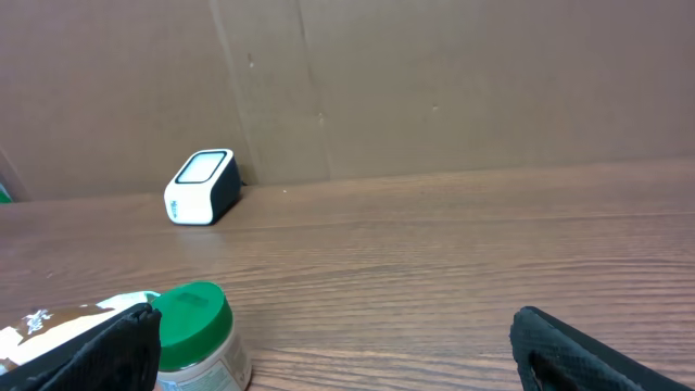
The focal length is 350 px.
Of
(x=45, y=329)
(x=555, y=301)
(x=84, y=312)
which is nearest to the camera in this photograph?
(x=45, y=329)

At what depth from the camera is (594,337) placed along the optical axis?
0.944ft

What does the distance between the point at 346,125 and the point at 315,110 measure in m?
0.060

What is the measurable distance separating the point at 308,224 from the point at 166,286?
204 mm

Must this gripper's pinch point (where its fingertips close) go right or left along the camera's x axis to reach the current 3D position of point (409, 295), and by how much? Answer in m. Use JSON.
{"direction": "right", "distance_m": 0.067}

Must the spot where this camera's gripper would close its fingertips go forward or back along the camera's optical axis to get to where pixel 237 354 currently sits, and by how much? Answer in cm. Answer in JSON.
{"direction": "forward", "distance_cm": 18.1}

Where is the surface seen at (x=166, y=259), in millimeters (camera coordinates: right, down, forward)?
(-251, 92, 496)

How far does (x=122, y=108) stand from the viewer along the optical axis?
26.86 inches

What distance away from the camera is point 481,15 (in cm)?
50.4

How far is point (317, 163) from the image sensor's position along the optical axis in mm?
656

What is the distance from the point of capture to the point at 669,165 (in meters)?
0.526

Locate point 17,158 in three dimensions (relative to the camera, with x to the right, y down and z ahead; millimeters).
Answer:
(-744, -82, 795)

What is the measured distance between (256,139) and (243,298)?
34.3cm

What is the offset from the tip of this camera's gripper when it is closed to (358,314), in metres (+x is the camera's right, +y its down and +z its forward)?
(0.015, 0.084, 0.254)

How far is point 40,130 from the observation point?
747 mm

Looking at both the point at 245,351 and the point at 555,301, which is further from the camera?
the point at 555,301

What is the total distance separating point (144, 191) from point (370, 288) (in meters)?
0.613

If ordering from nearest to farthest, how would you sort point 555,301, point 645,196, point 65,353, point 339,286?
point 65,353 → point 555,301 → point 339,286 → point 645,196

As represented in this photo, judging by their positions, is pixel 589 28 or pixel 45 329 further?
pixel 589 28

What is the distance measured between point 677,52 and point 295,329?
62.5 cm

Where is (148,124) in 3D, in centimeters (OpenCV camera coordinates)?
(-38.5, -13.7, 68.7)

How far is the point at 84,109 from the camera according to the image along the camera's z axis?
702 millimetres

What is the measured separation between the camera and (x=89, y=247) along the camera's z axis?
563 mm

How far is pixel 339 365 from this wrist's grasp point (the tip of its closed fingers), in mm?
232

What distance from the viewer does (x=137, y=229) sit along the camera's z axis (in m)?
0.595

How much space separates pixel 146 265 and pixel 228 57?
14.08 inches

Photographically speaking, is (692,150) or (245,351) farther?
(692,150)
